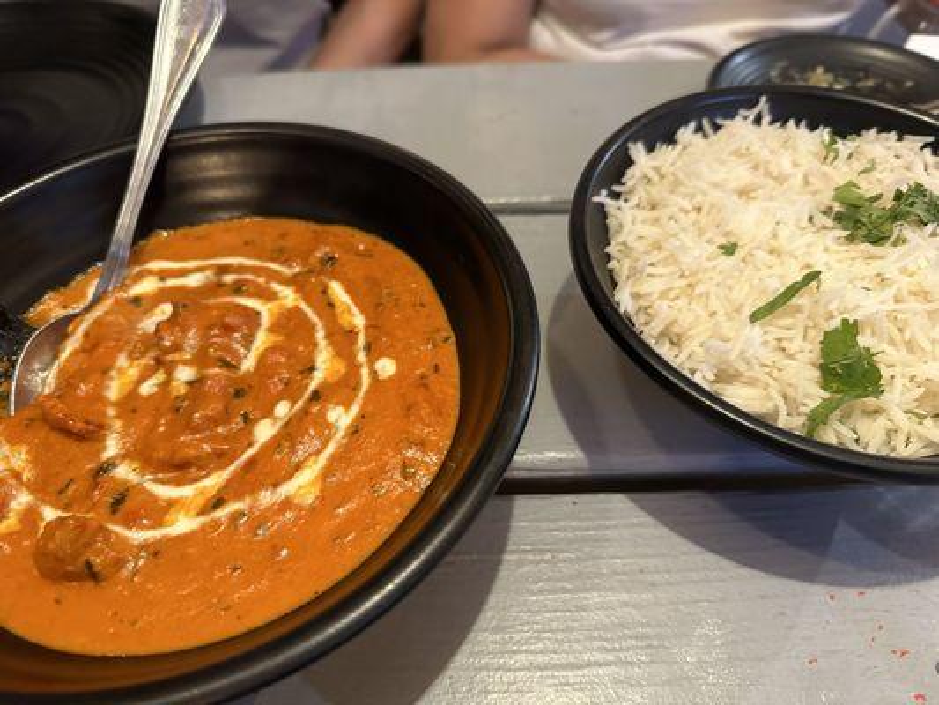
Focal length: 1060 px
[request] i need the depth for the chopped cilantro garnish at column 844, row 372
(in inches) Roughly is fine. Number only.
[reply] 13
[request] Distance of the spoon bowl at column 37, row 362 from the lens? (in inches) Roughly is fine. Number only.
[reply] 14
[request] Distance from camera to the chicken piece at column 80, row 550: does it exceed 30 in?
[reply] No
